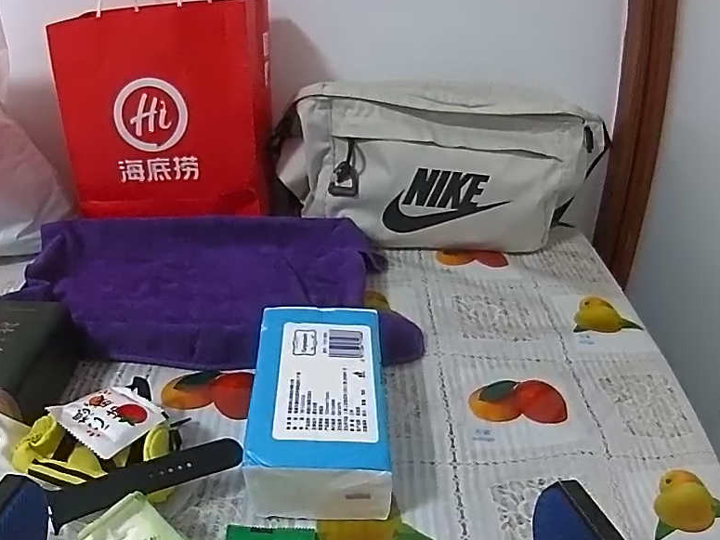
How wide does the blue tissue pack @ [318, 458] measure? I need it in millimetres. roughly 86 mm
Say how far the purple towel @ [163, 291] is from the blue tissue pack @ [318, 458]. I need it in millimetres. I'd say 305 mm.
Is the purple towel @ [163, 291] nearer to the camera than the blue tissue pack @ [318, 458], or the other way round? That's the blue tissue pack.
